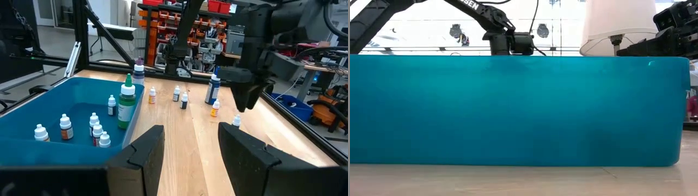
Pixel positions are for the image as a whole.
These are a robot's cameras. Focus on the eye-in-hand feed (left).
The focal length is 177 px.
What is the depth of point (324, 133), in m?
2.207
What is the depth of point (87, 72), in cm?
68.1
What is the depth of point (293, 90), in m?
3.430
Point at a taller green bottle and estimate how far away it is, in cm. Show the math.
Pixel: (126, 105)
Opposite edges: (124, 129), (129, 73)
Apparent span = √((129 - 124)² + (129 - 73)²) = 56 px
Real span ≈ 11.6 cm
Depth = focal length · real span / apparent span = 177 · 11.6 / 56 = 36.7 cm
